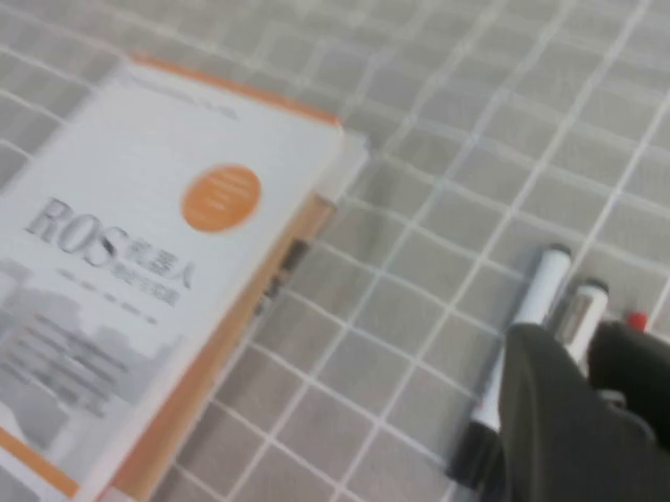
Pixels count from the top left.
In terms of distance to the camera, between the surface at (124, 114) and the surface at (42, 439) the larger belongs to the surface at (124, 114).
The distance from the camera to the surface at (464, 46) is 18 inches.
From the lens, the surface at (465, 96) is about 17 inches away.
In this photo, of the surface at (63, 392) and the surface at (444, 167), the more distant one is the surface at (444, 167).
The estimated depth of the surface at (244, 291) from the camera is 15 inches.
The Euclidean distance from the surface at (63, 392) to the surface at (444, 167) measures 10 inches.
